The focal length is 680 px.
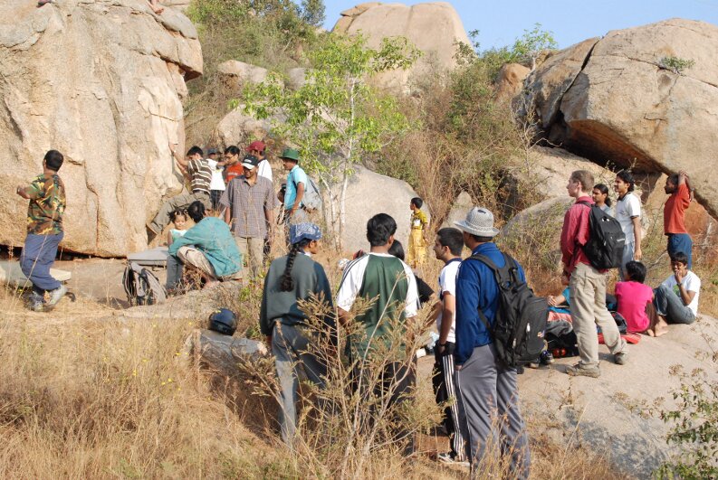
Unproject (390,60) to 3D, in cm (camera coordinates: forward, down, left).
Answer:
(1171, -309, -54)

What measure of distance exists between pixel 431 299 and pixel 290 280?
3.12 ft

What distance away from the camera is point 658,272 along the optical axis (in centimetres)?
931

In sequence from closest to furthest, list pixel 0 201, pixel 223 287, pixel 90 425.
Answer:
pixel 90 425 < pixel 223 287 < pixel 0 201

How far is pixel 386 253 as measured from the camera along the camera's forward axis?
4.34 metres

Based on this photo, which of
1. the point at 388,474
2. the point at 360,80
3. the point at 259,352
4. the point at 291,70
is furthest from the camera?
the point at 291,70

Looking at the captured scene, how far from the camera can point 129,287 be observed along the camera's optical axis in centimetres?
720

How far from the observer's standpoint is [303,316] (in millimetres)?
4480

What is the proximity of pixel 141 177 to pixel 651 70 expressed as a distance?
333 inches

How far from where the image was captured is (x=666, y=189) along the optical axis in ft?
25.9

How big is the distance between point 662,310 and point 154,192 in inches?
271

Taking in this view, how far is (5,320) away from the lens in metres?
5.80

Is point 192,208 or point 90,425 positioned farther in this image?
point 192,208

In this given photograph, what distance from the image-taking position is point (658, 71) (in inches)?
453

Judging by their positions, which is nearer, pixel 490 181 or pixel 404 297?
pixel 404 297

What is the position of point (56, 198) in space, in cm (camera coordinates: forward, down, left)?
(674, -41, 299)

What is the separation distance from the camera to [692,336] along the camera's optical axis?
22.6ft

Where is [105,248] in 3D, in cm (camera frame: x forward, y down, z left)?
(898, 11, 334)

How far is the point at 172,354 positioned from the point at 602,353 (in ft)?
12.2

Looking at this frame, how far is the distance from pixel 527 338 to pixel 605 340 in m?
1.99

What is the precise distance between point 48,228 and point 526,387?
4776mm

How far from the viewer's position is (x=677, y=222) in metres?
7.89
